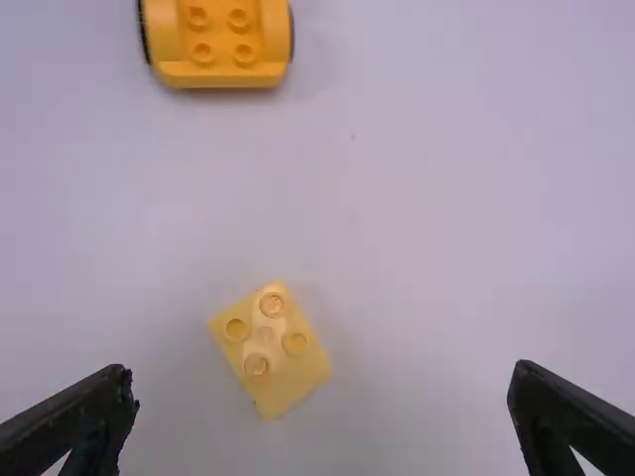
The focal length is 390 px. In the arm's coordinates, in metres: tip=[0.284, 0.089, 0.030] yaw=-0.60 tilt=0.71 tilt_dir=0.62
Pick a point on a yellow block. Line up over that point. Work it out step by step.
Yellow block: at (270, 347)
Going straight down, the gripper lands at: (282, 365)
Error right in the picture: about -0.005 m
Error up in the picture: about 0.007 m
Picture right, in the arm's axes = (cos(yaw), sin(yaw)) = (cos(-0.60), sin(-0.60)) = (0.825, -0.565)
Picture up, in the arm's axes = (-sin(yaw), cos(yaw)) = (0.565, 0.825)
Move = error right * picture right + error up * picture up = -0.005 * (0.825, -0.565) + 0.007 * (0.565, 0.825) = (0.000, 0.009) m
Target = tip + move = (0.284, 0.089) + (0.000, 0.009) = (0.284, 0.098) m
Distance to move = sqrt(0.000^2 + 0.009^2) = 0.009 m
Lined up before moving (within 0.02 m)? 0.009 < 0.02, so yes
